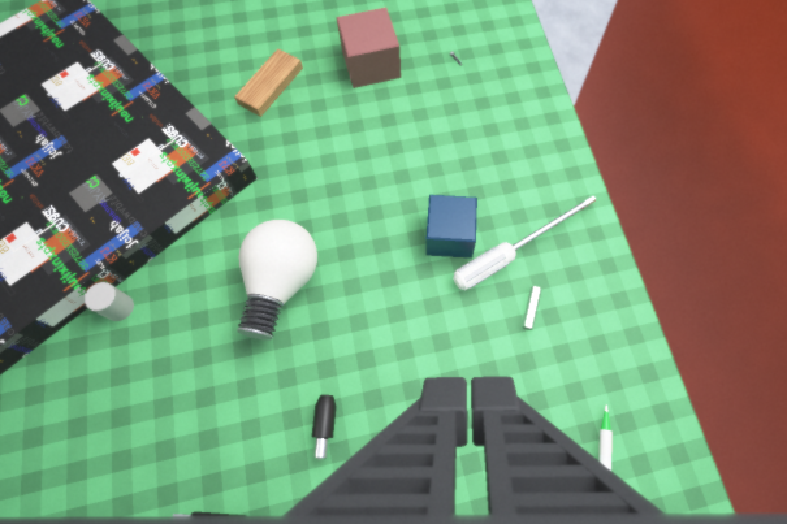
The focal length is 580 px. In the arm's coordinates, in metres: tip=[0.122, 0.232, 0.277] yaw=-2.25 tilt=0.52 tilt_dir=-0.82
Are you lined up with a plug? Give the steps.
Plug: at (323, 425)
Spot straight below the gripper: (436, 452)
Gap right in the image ≈ -0.076 m
Gap up in the image ≈ 0.017 m
Image right, in the arm's axes = (cos(yaw), sin(yaw)) = (cos(-2.25), sin(-2.25)) = (-0.628, -0.778)
Image up, in the arm's axes = (-sin(yaw), cos(yaw)) = (0.778, -0.628)
Move = gap right · image right + gap up · image up = -0.076 · (-0.628, -0.778) + 0.017 · (0.778, -0.628) = (0.061, 0.048) m
Goal = tip + move = (0.122, 0.232) + (0.061, 0.048) = (0.183, 0.280) m
Length of the move = √(0.061² + 0.048²) = 0.078 m
Lined up (within 0.02 m)? 0.078 ≥ 0.02, so no
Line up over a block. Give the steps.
Block: at (452, 226)
Spot straight below the gripper: (436, 452)
Gap right in the image ≈ 0.011 m
Gap up in the image ≈ 0.155 m
Image right, in the arm's axes = (cos(yaw), sin(yaw)) = (cos(-2.25), sin(-2.25)) = (-0.628, -0.778)
Image up, in the arm's axes = (-sin(yaw), cos(yaw)) = (0.778, -0.628)
Move = gap right · image right + gap up · image up = 0.011 · (-0.628, -0.778) + 0.155 · (0.778, -0.628) = (0.114, -0.106) m
Goal = tip + move = (0.122, 0.232) + (0.114, -0.106) = (0.236, 0.126) m
Length of the move = √(0.114² + (-0.106)²) = 0.156 m
Lined up to begin with (within 0.02 m)? 0.156 ≥ 0.02, so no
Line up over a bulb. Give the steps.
Bulb: at (273, 272)
Spot straight below the gripper: (436, 452)
Gap right in the image ≈ -0.113 m
Gap up in the image ≈ 0.114 m
Image right, in the arm's axes = (cos(yaw), sin(yaw)) = (cos(-2.25), sin(-2.25)) = (-0.628, -0.778)
Image up, in the arm's axes = (-sin(yaw), cos(yaw)) = (0.778, -0.628)
Move = gap right · image right + gap up · image up = -0.113 · (-0.628, -0.778) + 0.114 · (0.778, -0.628) = (0.160, 0.016) m
Goal = tip + move = (0.122, 0.232) + (0.160, 0.016) = (0.282, 0.248) m
Length of the move = √(0.160² + 0.016²) = 0.161 m
Lined up to begin with (within 0.02 m)? 0.161 ≥ 0.02, so no
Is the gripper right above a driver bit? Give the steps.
Driver bit: at (531, 308)
Spot straight below the gripper: (436, 452)
Gap right in the image ≈ 0.072 m
Gap up in the image ≈ 0.100 m
Image right, in the arm's axes = (cos(yaw), sin(yaw)) = (cos(-2.25), sin(-2.25)) = (-0.628, -0.778)
Image up, in the arm's axes = (-sin(yaw), cos(yaw)) = (0.778, -0.628)
Move = gap right · image right + gap up · image up = 0.072 · (-0.628, -0.778) + 0.100 · (0.778, -0.628) = (0.033, -0.119) m
Goal = tip + move = (0.122, 0.232) + (0.033, -0.119) = (0.155, 0.113) m
Length of the move = √(0.033² + (-0.119)²) = 0.123 m
Lined up (within 0.02 m)? 0.123 ≥ 0.02, so no
